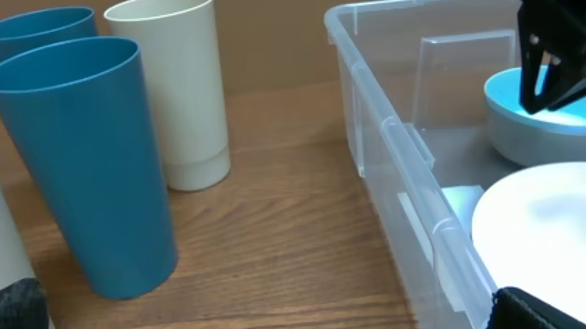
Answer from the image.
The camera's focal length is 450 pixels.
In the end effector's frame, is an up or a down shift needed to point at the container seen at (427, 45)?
Down
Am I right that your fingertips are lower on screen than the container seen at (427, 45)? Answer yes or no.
Yes
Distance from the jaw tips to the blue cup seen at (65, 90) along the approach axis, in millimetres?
148 millimetres
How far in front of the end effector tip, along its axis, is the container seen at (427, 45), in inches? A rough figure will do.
14 inches
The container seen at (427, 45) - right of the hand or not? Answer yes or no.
Yes
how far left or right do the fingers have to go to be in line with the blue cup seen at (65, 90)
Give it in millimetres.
Left by 105 millimetres
